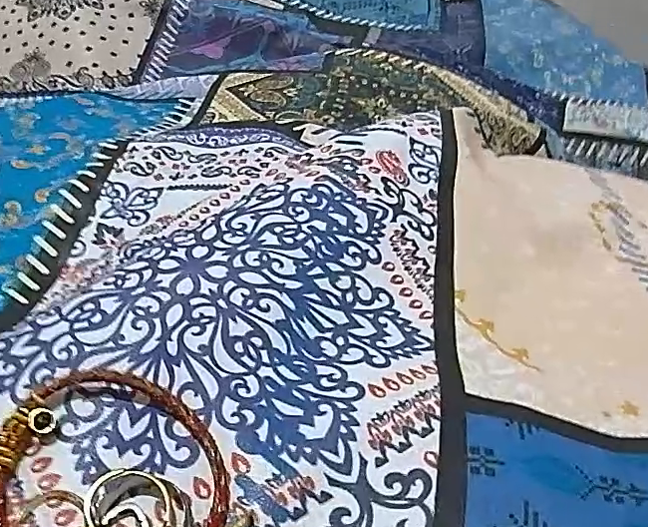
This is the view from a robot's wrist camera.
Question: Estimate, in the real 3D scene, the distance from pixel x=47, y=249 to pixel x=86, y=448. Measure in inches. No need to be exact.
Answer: about 6 inches

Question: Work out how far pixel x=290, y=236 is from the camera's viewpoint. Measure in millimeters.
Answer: about 194 millimeters

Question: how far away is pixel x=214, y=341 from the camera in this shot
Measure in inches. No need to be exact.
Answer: about 6 inches

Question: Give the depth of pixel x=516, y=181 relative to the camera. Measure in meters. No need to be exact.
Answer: about 0.29 meters

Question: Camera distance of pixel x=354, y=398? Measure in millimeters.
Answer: about 152 millimeters

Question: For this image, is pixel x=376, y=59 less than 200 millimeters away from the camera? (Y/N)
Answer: N

